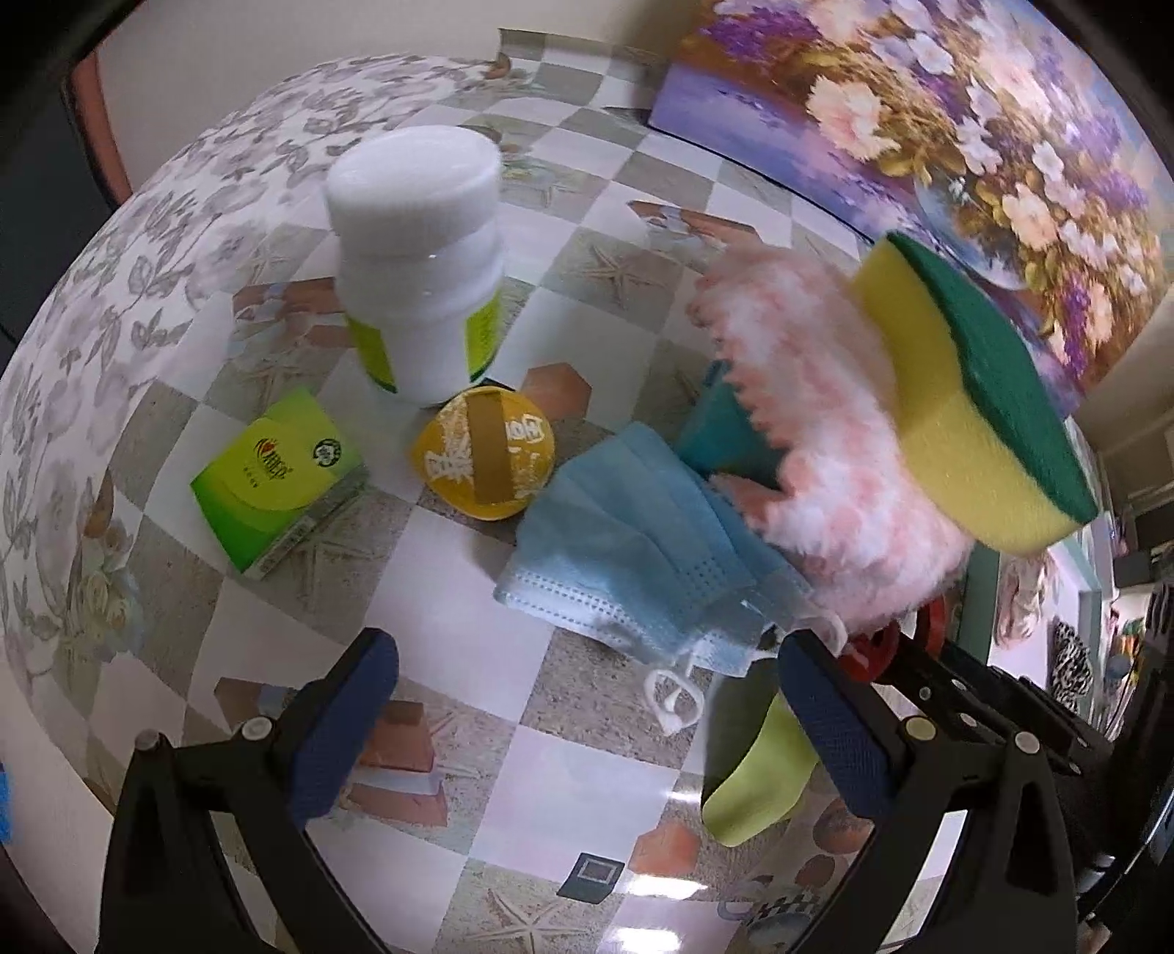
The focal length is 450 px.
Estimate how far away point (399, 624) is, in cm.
15.1
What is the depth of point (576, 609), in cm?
14.0
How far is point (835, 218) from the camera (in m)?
0.296
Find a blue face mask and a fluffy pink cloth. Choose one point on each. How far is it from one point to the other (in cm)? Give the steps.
Blue face mask: pixel (645, 556), depth ≈ 12.9 cm
Fluffy pink cloth: pixel (829, 471), depth ≈ 7.3 cm
Difference in the image plane ≈ 3.4 cm
Depth difference = 12.9 - 7.3 = 5.6 cm
Total distance = sqrt(difference in the image plane^2 + depth difference^2) = sqrt(3.4^2 + 5.6^2) = 6.6 cm
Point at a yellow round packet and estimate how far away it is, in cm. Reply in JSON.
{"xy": [486, 453], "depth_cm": 15.9}
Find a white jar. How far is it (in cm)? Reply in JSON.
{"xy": [419, 256], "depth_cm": 10.2}
